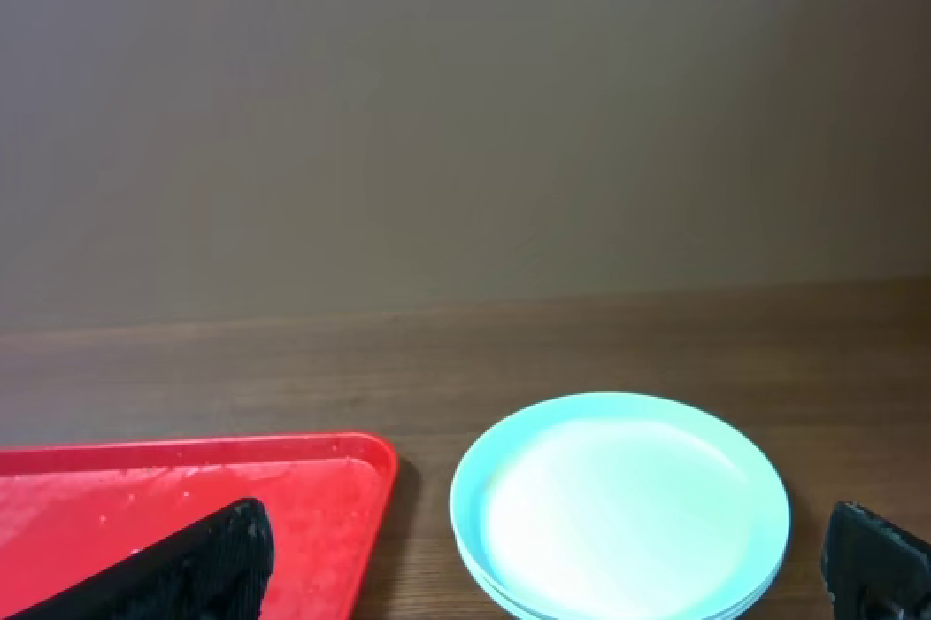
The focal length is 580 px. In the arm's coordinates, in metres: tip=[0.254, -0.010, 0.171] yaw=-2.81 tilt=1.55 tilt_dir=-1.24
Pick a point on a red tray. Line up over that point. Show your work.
Red tray: pixel (85, 502)
Going straight down, the gripper lands: below the image
Offset right in the image ≈ -0.314 m
Offset up in the image ≈ 0.211 m
Image right, in the arm's axes = (cos(yaw), sin(yaw)) = (cos(-2.81), sin(-2.81)) = (-0.946, -0.326)
Image up, in the arm's axes = (-sin(yaw), cos(yaw)) = (0.326, -0.946)
Move = offset right × image right + offset up × image up = -0.314 × (-0.946, -0.326) + 0.211 × (0.326, -0.946) = (0.366, -0.097) m
Target = tip + move = (0.254, -0.010) + (0.366, -0.097) = (0.620, -0.107) m
Distance to move = √(0.366² + (-0.097)²) = 0.379 m
Lined up before the move (within 0.02 m)? 0.379 ≥ 0.02, so no
